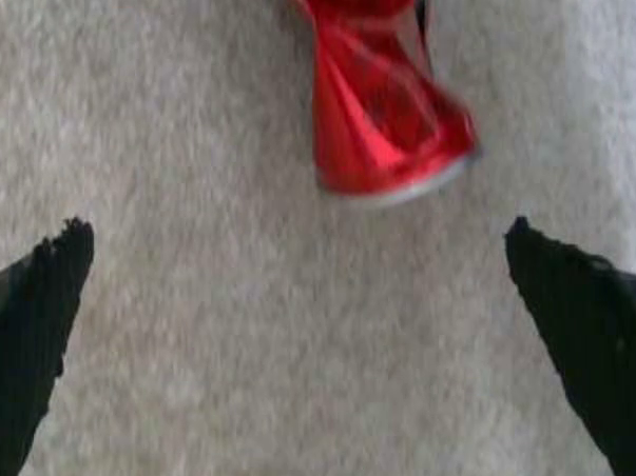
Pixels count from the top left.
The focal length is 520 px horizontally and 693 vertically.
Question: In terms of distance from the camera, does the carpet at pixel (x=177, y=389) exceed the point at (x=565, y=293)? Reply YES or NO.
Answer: YES

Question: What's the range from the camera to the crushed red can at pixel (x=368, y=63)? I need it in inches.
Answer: The crushed red can at pixel (x=368, y=63) has a depth from the camera of 6.2in.

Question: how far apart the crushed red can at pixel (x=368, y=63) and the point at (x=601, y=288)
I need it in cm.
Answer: The distance from the crushed red can at pixel (x=368, y=63) to the point at (x=601, y=288) is 8.2cm.

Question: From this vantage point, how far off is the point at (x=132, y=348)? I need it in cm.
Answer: The point at (x=132, y=348) lies at roughly 15.6cm from the camera.

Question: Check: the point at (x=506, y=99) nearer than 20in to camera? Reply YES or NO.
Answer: YES

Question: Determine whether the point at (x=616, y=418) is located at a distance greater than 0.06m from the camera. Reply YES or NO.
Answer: YES

